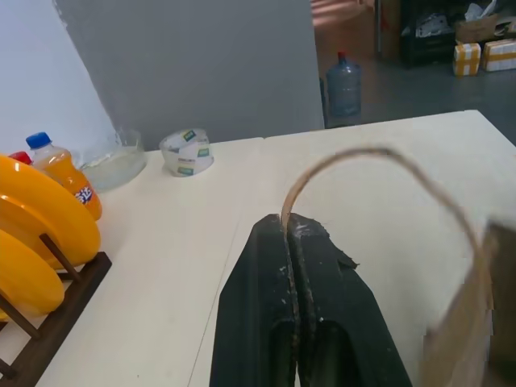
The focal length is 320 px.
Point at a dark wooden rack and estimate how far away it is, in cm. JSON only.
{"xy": [64, 318], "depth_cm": 34.2}
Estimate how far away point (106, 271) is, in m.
0.41
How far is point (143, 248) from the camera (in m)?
0.44
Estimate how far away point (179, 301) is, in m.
0.35
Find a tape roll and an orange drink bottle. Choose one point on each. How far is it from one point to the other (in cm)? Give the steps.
Tape roll: pixel (187, 151), depth ≈ 56.1 cm
Orange drink bottle: pixel (60, 173), depth ≈ 46.4 cm
Difference in the image plane ≈ 17.4 cm
Depth difference = 56.1 - 46.4 = 9.7 cm
Straight-line distance = sqrt(difference in the image plane^2 + depth difference^2) = sqrt(17.4^2 + 9.7^2) = 19.9 cm
